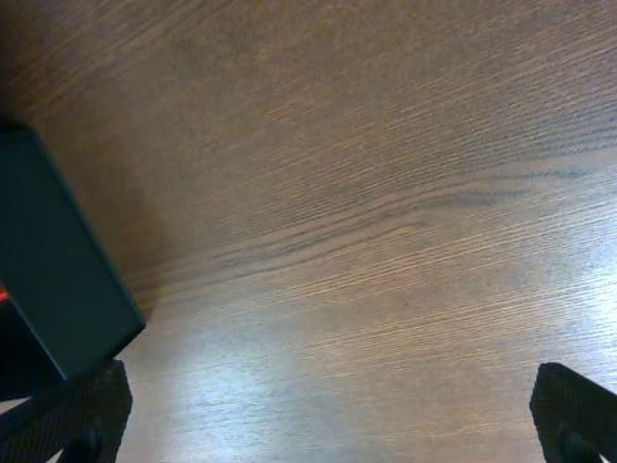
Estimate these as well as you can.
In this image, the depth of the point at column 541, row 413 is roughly 9 centimeters.
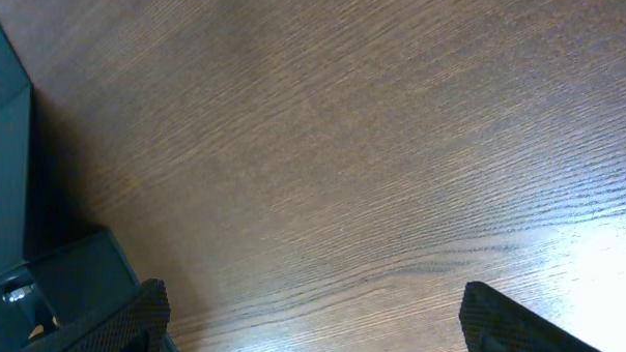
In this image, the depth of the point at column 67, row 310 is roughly 29 centimeters.
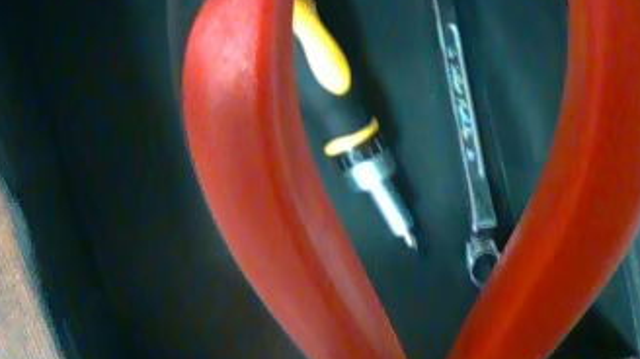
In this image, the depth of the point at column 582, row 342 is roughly 24 centimeters.
